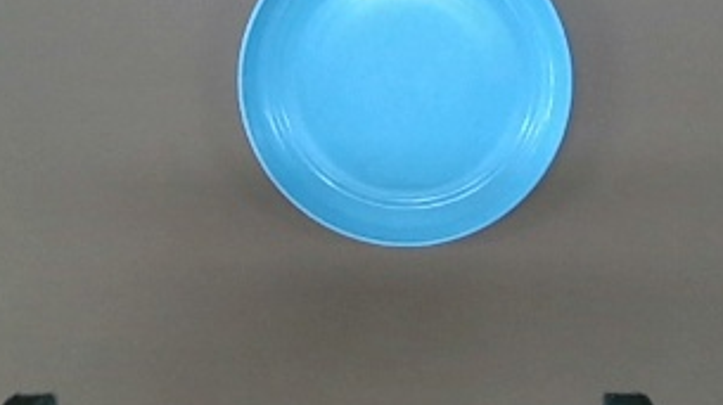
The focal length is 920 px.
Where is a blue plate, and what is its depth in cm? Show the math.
Location: (401, 69)
Endpoints: (238, 81), (570, 81)
Size in the image = 570 - 238 = 332 px
Real size ~ 19.7 cm
Distance from the camera = focal length * real size / size in the image = 920 * 19.7 / 332 = 54.6 cm
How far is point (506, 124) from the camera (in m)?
0.562
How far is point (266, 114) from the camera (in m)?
0.557
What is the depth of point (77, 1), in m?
0.571
